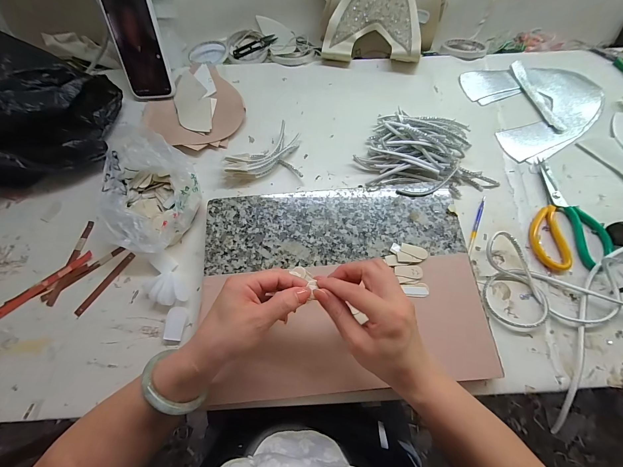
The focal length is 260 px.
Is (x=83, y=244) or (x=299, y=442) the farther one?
(x=83, y=244)

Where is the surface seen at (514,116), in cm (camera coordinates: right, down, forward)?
(37.3, -21.6, 48.7)

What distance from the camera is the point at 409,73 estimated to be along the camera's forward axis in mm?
528

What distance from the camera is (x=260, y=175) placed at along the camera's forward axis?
45.2 centimetres

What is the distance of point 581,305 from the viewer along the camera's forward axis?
0.374 m

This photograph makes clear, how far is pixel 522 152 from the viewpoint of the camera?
46.2 cm

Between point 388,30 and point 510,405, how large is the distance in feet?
4.049

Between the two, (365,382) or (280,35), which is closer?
(365,382)

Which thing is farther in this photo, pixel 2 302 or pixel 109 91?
pixel 109 91

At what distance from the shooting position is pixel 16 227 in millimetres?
427

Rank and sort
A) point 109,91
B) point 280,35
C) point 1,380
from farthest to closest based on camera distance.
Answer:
point 280,35
point 109,91
point 1,380

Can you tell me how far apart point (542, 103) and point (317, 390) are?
2.078 feet

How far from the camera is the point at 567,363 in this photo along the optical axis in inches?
13.89

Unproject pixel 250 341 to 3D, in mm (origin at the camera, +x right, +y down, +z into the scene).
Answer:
(-55, 98, 241)

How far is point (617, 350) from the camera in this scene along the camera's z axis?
357 millimetres

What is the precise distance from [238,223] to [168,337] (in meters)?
0.184

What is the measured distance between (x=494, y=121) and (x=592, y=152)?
0.166 metres

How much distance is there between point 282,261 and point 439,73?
485mm

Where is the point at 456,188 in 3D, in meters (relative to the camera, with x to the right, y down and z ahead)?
(0.237, -0.073, 0.432)

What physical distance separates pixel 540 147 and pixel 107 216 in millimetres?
717

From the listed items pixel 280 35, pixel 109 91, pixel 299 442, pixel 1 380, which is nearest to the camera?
pixel 299 442

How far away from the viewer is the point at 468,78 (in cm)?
52.2

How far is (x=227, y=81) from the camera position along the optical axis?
509 millimetres
